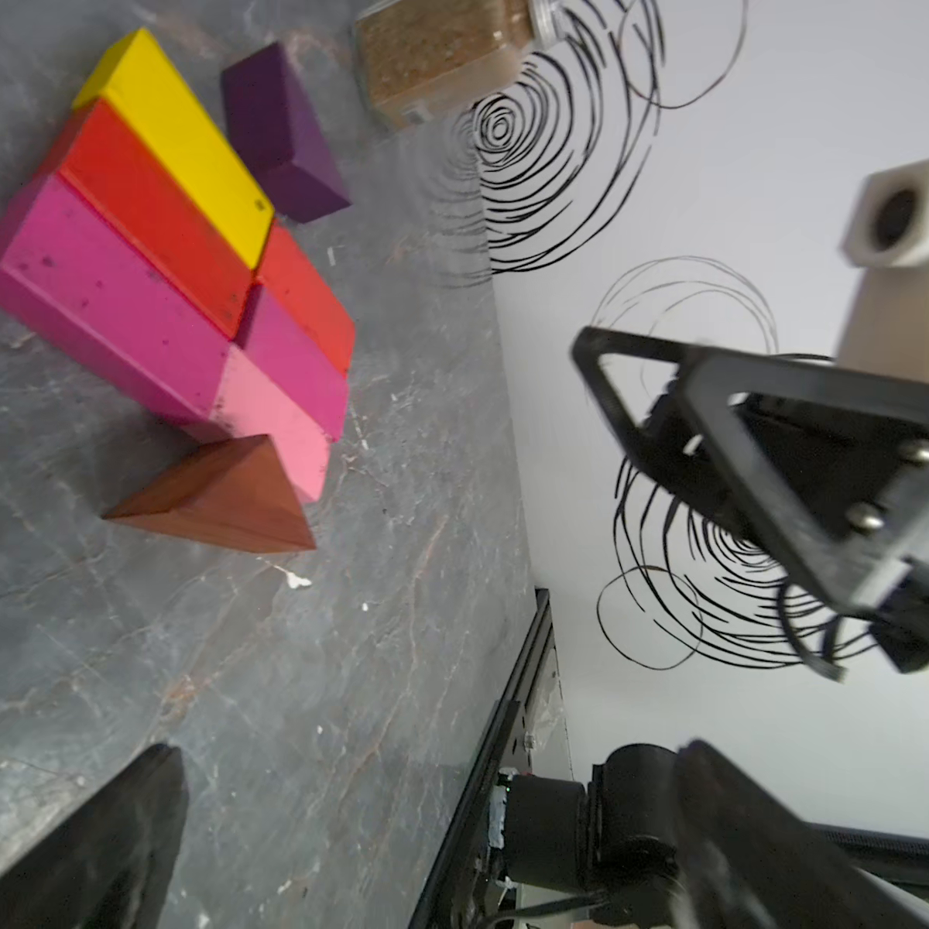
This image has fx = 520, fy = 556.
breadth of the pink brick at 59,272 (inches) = 1.2
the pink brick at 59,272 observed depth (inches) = 4.7
